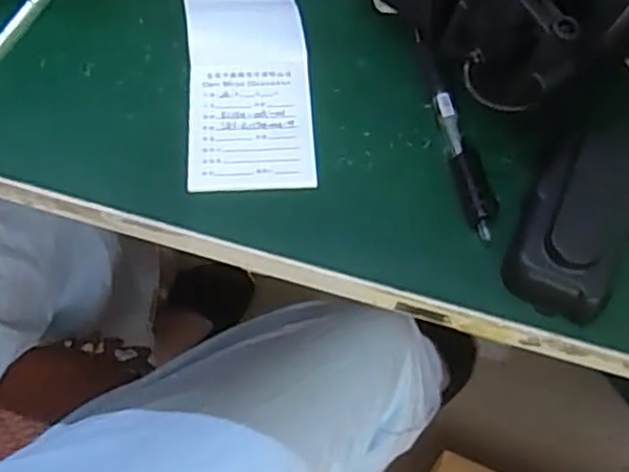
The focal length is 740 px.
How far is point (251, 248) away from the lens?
356mm

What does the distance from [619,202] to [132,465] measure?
319mm

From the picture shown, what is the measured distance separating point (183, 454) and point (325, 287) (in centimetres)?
16.7

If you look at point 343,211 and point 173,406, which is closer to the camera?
point 343,211

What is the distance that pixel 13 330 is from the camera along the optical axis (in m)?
0.57

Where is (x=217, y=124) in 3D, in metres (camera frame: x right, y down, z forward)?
(-0.051, -0.059, 0.395)

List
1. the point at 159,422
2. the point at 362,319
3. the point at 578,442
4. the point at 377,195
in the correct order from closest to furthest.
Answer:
1. the point at 377,195
2. the point at 159,422
3. the point at 362,319
4. the point at 578,442

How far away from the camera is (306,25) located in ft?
1.43

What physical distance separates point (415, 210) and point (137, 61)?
0.583 ft

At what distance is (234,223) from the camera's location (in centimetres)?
36.3

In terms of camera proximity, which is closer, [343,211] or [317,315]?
[343,211]

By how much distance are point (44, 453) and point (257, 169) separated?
9.65 inches

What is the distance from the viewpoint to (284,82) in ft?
1.35

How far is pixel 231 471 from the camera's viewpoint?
1.492 feet

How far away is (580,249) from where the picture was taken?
0.34m

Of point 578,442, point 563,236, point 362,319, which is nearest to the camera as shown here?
point 563,236

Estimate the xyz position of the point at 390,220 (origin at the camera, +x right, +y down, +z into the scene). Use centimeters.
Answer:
(3.8, -0.8, 37.0)

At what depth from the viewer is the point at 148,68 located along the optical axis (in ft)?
1.36

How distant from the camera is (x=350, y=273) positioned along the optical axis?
1.160 feet

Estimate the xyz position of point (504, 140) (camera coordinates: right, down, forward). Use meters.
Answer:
(0.103, -0.052, 0.397)

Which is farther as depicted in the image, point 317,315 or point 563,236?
point 317,315

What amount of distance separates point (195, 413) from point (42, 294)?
21.3cm

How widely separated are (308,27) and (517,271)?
193 mm
